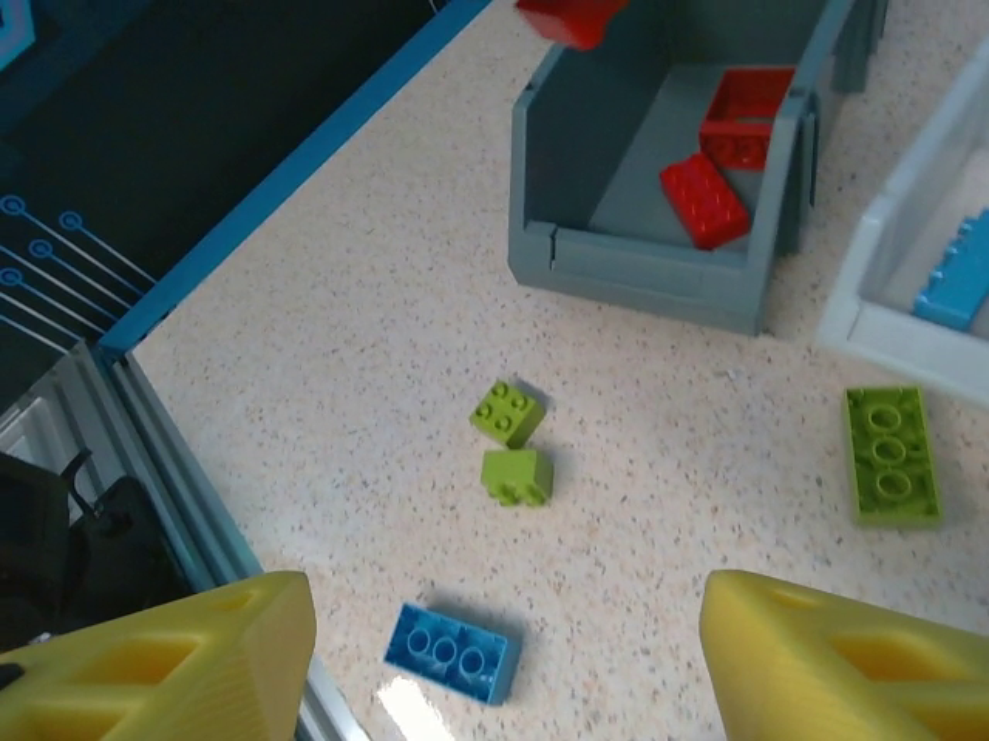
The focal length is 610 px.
Which way the white container near 938,184 moves to reach the blue lego near 448,652, left or right in the image: left.
Taking the blue lego near 448,652 as reference, the long green lego near 893,485 appears on the right side in the photo.
The white container near 938,184 is the target; the vertical direction the long green lego near 893,485 needs to travel in the image is up.
